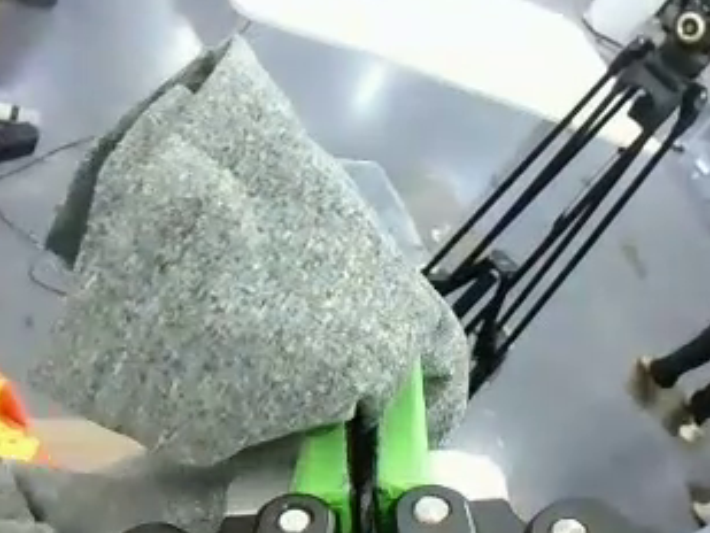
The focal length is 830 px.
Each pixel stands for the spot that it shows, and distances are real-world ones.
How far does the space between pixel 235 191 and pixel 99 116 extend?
2.438 m

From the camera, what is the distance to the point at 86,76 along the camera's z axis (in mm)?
2490

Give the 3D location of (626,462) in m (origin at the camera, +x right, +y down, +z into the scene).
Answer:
(0.858, 0.638, 2.540)

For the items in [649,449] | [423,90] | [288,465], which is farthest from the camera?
[423,90]

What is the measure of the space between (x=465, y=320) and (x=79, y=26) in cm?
190.7

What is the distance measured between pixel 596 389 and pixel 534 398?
0.321m

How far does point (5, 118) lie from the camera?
6.915 feet

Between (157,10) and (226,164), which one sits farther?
(157,10)

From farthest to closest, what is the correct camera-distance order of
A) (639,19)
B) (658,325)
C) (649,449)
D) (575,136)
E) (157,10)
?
(639,19)
(658,325)
(157,10)
(649,449)
(575,136)

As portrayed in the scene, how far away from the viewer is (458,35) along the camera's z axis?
1.811 m

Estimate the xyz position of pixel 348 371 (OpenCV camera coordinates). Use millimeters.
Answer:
(-1, 15, 123)

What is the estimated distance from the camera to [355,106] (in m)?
3.256

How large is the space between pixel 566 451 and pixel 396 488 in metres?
2.465

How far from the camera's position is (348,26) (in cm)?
157.2

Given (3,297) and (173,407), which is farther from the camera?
(3,297)

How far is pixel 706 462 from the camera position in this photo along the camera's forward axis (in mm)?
2729

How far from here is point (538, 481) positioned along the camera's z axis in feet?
7.554

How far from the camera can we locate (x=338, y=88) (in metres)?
3.315

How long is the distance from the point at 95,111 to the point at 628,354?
2.017 meters

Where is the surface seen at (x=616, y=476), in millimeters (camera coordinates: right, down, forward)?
(806, 664, 2474)

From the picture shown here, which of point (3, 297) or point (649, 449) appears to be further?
point (649, 449)

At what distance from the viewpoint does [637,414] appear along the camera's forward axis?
272.1 cm

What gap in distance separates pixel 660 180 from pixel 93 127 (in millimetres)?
3023
